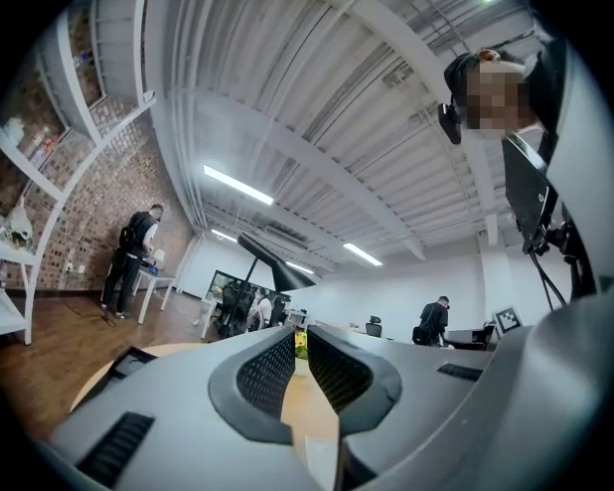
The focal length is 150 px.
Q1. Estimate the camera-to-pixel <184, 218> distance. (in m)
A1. I'd estimate 3.79 m.

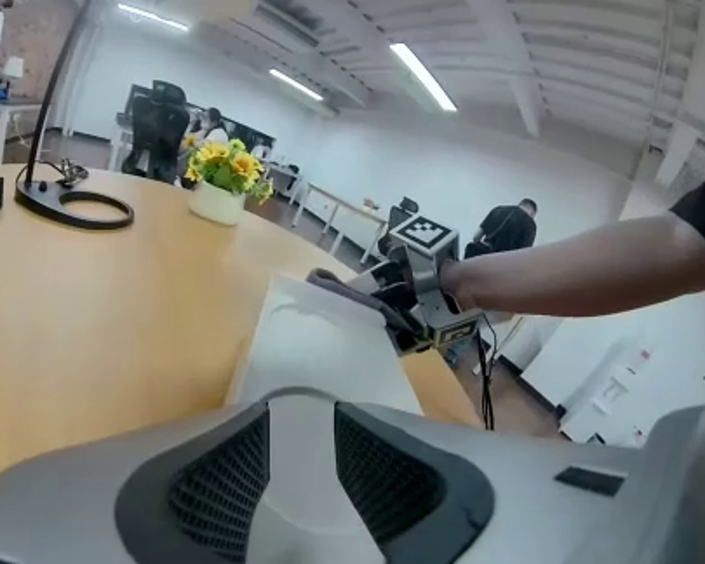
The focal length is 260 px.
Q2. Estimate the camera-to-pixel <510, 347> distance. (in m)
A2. I'd estimate 2.94 m.

